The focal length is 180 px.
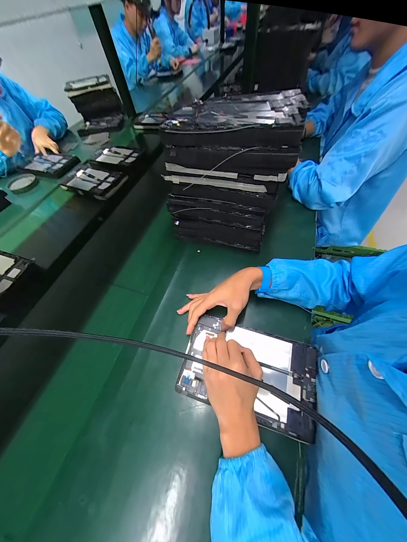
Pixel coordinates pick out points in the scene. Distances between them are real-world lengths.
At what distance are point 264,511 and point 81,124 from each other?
1612mm

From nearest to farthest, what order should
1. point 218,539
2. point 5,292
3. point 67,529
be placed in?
point 218,539
point 67,529
point 5,292

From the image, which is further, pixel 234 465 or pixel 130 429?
pixel 130 429

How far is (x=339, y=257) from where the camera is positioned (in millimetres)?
867

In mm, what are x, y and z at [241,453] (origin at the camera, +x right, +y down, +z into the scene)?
(55, 262, 252)

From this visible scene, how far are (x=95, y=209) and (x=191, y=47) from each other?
2.00m

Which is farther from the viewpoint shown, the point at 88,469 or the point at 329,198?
the point at 329,198

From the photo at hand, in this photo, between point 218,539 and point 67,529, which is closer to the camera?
point 218,539

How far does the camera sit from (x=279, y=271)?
366mm

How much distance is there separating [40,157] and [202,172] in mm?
934

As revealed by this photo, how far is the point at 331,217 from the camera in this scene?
0.67 metres

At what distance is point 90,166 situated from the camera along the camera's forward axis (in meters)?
0.77

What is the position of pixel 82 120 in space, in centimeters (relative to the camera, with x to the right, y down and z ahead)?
(-69.6, -86.7, 101.0)

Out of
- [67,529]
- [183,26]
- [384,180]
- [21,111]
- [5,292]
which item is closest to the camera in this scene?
[67,529]

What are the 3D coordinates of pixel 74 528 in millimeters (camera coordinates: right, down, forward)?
(-200, 402, 273)

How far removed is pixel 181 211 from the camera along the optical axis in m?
0.45

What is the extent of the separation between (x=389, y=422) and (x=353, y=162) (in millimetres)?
551

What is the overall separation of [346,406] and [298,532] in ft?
0.50

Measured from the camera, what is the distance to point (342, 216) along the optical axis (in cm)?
66.7

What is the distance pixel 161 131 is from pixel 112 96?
3.421 feet

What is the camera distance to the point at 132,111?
3.223 feet

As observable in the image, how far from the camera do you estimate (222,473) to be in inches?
9.69

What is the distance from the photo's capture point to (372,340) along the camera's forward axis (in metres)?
0.22
